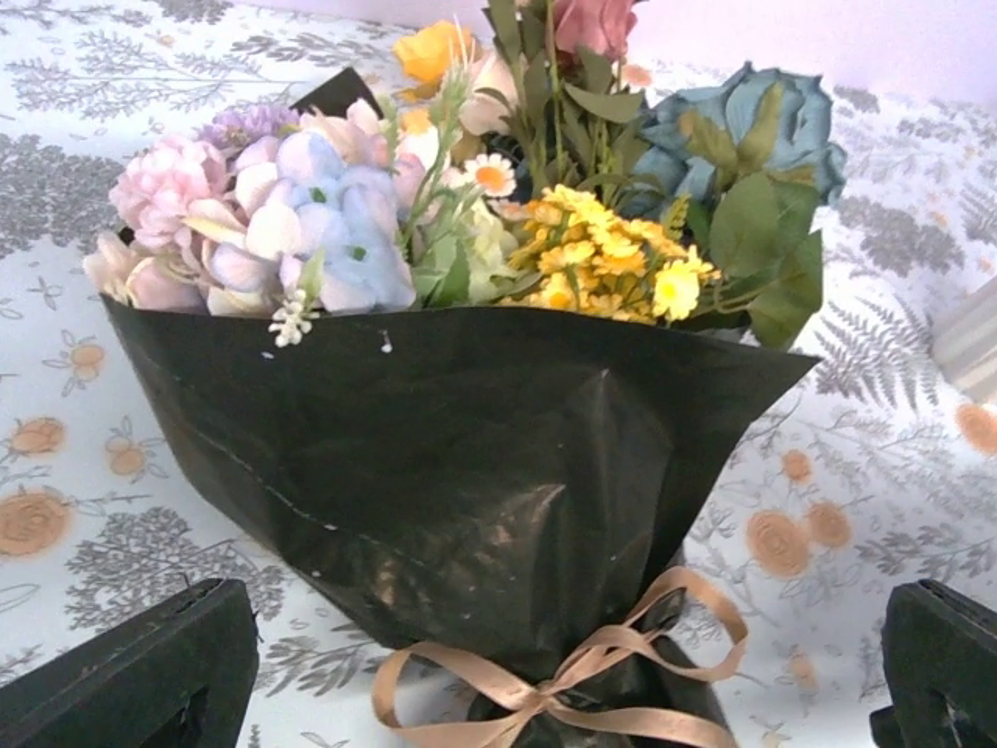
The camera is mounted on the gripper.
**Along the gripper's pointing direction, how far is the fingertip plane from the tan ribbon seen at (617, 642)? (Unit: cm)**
12.1

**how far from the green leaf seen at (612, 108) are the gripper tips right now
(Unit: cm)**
27.3

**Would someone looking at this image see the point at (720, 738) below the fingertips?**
yes

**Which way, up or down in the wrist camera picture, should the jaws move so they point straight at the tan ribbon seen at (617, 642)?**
down

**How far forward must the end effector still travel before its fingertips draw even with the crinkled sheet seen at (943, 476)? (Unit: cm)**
31.0

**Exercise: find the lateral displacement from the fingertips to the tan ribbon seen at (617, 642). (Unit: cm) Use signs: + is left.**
-1.9

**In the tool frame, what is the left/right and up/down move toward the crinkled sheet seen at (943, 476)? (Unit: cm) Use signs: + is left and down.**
-25.2, 18.1

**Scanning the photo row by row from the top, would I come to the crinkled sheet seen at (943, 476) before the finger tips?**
yes

